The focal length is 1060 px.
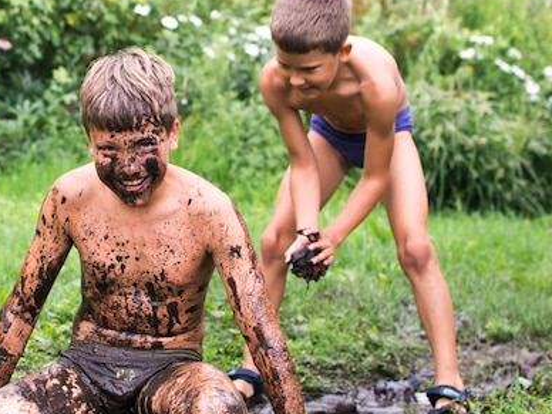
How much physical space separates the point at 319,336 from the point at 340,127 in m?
1.01

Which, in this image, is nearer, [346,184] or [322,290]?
[322,290]

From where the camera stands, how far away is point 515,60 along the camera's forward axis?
8.81 metres

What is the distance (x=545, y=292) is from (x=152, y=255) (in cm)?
311

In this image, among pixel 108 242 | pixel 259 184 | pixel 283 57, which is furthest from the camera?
pixel 259 184

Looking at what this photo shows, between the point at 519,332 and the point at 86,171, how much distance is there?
2667 millimetres

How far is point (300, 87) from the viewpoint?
12.5ft

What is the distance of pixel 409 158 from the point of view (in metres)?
4.19

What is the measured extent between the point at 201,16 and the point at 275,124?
1790 mm

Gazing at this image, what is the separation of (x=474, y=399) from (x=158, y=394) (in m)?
1.47

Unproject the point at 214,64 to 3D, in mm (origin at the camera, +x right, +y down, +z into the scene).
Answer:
(-483, -1108, 8256)

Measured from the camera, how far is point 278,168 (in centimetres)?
768

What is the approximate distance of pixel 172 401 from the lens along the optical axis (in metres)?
2.88

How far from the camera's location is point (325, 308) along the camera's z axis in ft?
16.9

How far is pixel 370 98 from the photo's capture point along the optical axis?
3.82m

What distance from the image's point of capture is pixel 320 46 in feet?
12.0

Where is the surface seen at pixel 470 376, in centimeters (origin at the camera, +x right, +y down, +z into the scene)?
(84, 73, 458)

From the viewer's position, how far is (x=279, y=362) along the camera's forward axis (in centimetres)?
298

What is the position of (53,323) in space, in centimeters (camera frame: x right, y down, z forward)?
(-93, 49, 439)

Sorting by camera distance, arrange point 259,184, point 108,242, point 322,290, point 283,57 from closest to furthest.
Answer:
point 108,242
point 283,57
point 322,290
point 259,184

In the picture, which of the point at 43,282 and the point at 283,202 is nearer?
the point at 43,282

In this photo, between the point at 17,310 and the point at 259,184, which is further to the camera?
the point at 259,184

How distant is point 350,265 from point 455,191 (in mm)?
1985
